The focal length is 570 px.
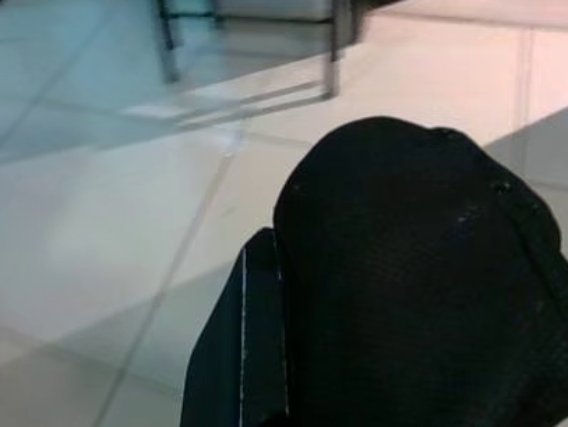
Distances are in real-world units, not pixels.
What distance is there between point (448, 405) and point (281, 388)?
1.9 centimetres

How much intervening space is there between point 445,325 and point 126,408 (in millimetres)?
874

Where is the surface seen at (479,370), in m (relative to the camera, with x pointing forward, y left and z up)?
(0.070, -0.023, -0.018)

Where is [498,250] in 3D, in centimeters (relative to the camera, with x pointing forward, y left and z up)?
(7.8, -2.8, -0.5)

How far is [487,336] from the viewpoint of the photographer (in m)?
0.072

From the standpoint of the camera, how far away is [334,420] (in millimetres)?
70

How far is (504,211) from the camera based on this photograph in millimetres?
81

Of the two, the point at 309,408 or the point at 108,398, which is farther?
the point at 108,398

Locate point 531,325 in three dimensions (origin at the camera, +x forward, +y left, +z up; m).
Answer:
(0.074, -0.030, -0.014)

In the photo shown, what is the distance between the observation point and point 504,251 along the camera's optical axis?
0.078 m

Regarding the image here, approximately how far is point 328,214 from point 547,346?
3.2 cm

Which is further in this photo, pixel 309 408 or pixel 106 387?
pixel 106 387

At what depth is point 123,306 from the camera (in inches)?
37.14

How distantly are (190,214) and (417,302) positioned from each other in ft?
3.200

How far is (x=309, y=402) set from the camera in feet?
0.235

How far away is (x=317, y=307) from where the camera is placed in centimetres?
7.7

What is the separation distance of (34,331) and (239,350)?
38.14 inches

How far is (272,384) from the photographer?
0.070 m

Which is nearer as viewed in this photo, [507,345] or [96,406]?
[507,345]

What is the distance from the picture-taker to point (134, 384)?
87.6 cm
